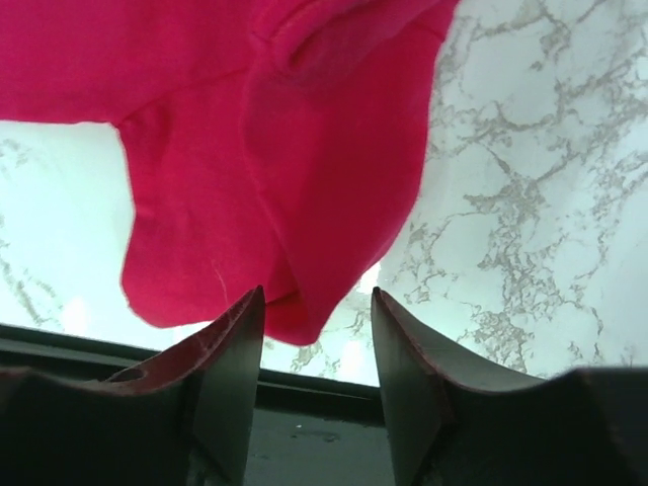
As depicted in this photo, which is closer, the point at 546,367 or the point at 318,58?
the point at 318,58

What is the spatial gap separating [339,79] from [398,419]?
0.380ft

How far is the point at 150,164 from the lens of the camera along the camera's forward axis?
0.17 metres

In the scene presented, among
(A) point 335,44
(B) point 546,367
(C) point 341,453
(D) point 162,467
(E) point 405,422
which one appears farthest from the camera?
(C) point 341,453

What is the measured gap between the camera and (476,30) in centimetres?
14.5

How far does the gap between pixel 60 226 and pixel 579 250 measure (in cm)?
24.2

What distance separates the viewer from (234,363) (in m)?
0.10

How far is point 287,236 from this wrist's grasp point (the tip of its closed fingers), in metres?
0.03

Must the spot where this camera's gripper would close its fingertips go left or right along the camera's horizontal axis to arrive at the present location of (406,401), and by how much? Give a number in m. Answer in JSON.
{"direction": "right", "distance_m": 0.021}

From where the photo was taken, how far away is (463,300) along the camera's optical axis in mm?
192

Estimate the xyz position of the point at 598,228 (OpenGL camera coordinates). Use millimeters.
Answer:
(122, 7, -173)

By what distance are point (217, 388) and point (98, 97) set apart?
0.14 metres

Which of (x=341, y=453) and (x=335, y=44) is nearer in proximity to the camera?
(x=335, y=44)

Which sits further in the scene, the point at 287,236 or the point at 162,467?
the point at 287,236

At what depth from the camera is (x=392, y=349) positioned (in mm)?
108

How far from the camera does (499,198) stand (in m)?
0.17

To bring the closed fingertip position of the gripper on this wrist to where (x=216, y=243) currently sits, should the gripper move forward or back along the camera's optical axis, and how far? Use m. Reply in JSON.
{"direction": "forward", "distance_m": 0.028}

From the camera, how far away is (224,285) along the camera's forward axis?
0.18 meters

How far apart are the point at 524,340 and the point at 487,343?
0.02 meters

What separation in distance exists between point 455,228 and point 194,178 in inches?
4.56

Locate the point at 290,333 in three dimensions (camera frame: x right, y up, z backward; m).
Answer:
(-0.015, -0.041, -0.180)

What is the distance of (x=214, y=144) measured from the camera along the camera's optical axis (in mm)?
162

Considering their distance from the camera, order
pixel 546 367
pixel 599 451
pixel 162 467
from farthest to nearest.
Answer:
pixel 546 367 → pixel 162 467 → pixel 599 451

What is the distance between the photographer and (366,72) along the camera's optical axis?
0.477 feet

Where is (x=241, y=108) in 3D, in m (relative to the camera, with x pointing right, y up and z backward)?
(-0.031, 0.053, -0.154)

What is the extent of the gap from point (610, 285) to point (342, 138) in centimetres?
14.4

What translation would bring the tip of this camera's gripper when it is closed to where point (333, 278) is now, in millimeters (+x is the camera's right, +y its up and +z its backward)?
(7, 6, -23)
